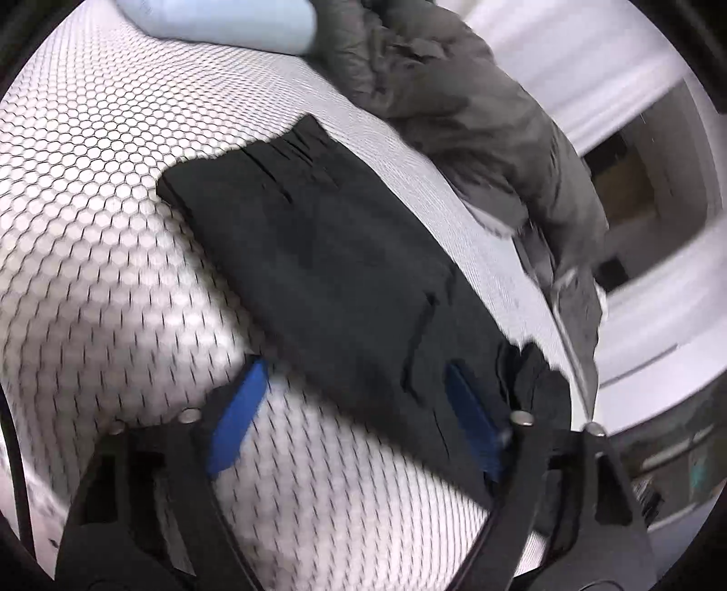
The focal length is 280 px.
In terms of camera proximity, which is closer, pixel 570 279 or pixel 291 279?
pixel 291 279

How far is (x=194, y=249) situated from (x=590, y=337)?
4.870 feet

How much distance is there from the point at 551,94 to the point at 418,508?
2006 millimetres

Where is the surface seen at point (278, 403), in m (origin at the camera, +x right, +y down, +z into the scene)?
(-0.041, 0.055, 0.132)

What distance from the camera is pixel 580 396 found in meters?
0.711

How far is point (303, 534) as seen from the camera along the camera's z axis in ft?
0.337

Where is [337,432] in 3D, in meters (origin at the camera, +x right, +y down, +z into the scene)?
(-0.012, 0.077, 0.146)

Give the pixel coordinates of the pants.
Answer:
(327,255)

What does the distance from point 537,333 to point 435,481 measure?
562 millimetres

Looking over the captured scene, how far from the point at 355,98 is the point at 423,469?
0.584 metres

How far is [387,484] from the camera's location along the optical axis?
14.9 cm

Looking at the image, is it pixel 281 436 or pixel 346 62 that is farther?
pixel 346 62

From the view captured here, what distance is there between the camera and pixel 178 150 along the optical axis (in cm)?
14.7

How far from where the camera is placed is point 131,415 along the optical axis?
0.081 meters

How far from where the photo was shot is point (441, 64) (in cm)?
36.6

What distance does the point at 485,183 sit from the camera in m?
0.547

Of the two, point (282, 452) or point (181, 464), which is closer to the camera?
point (181, 464)

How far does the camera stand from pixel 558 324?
761 mm
